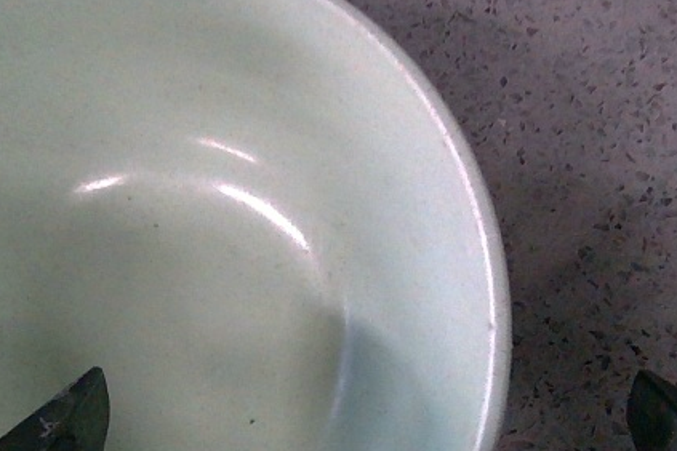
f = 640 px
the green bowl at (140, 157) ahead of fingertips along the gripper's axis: 3 in
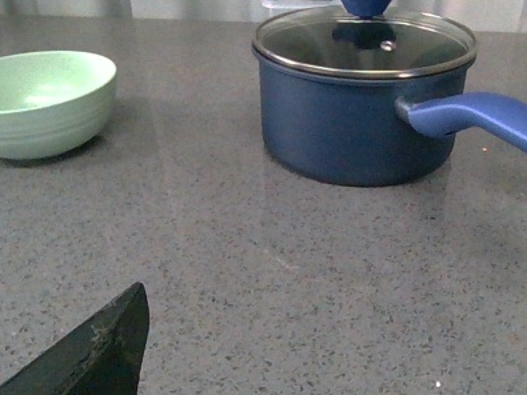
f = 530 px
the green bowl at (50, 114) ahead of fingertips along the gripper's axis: 11 in
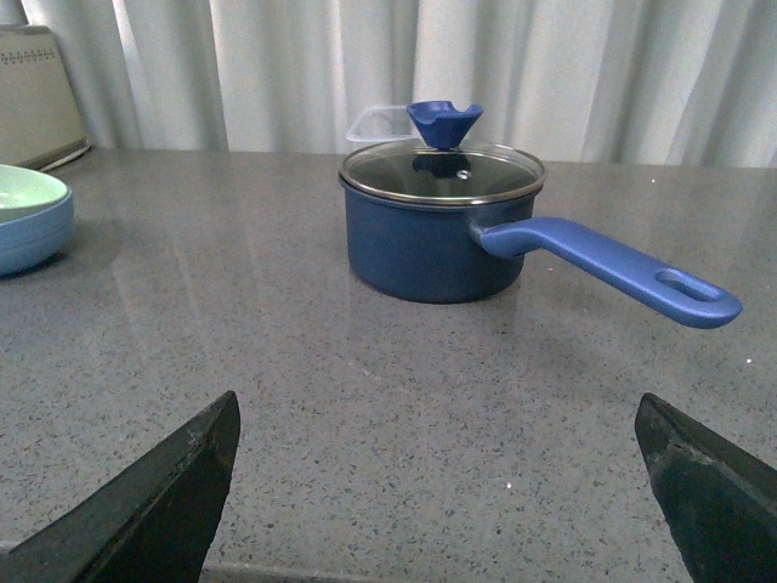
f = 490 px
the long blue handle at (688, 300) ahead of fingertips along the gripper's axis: 4 in
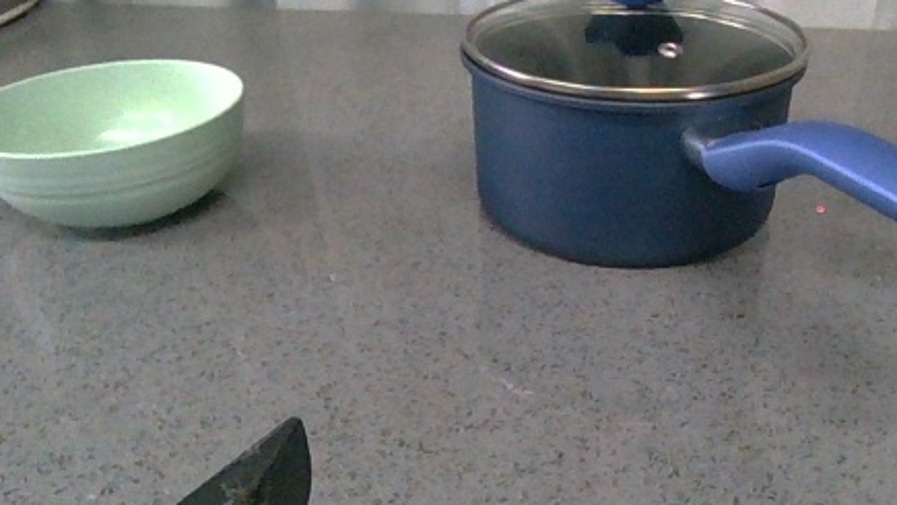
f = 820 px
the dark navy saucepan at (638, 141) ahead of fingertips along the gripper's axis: 10 in
